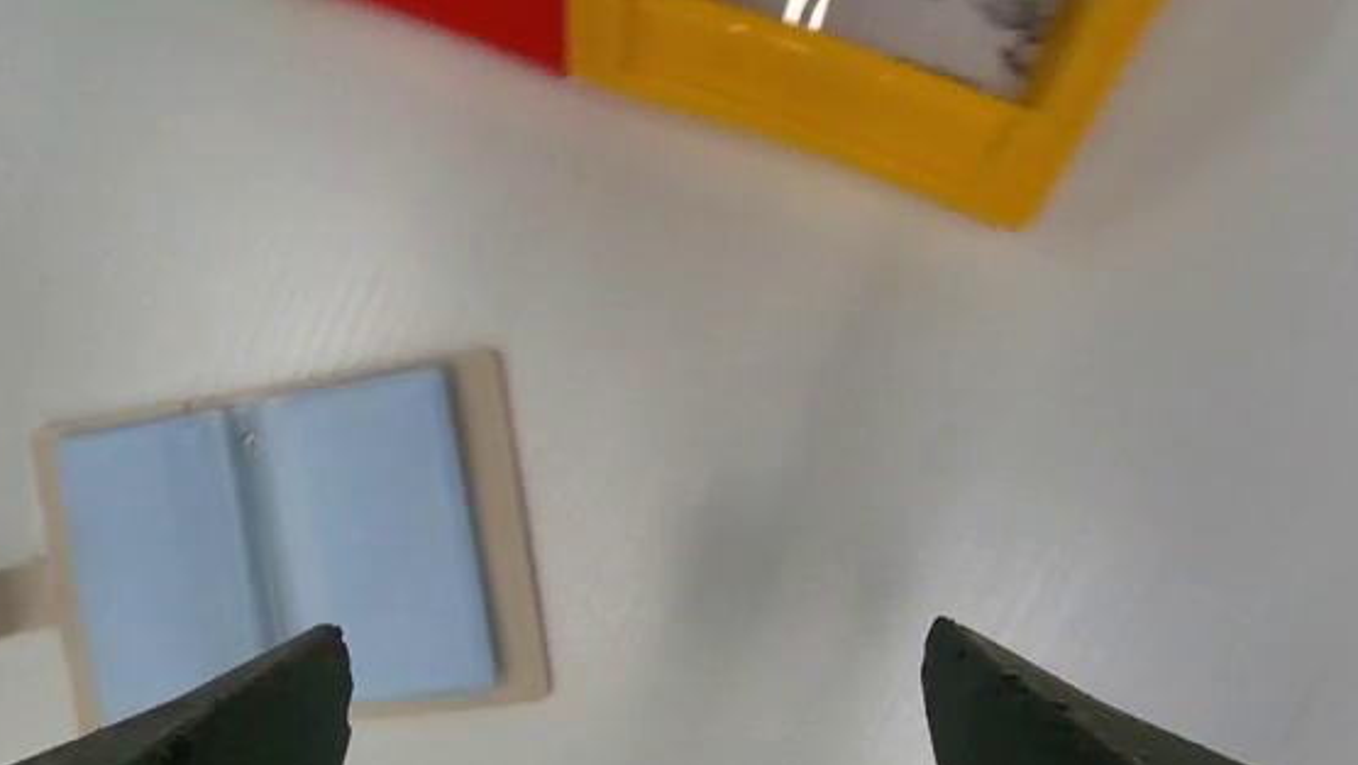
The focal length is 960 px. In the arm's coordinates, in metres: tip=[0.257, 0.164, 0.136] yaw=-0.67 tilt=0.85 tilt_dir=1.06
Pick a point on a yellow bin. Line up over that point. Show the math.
Yellow bin: pixel (655, 42)
Going straight down, the gripper lands at: (723, 571)
Error right in the picture ≈ -0.013 m
Error up in the picture ≈ 0.130 m
Picture right, in the arm's axes = (cos(yaw), sin(yaw)) = (cos(-0.67), sin(-0.67)) = (0.784, -0.621)
Picture up, in the arm's axes = (-sin(yaw), cos(yaw)) = (0.621, 0.784)
Move = error right · picture right + error up · picture up = -0.013 · (0.784, -0.621) + 0.130 · (0.621, 0.784) = (0.071, 0.110) m
Target = tip + move = (0.257, 0.164) + (0.071, 0.110) = (0.328, 0.274) m
Distance to move = √(0.071² + 0.110²) = 0.131 m
Lined up already (within 0.02 m)? 0.131 ≥ 0.02, so no
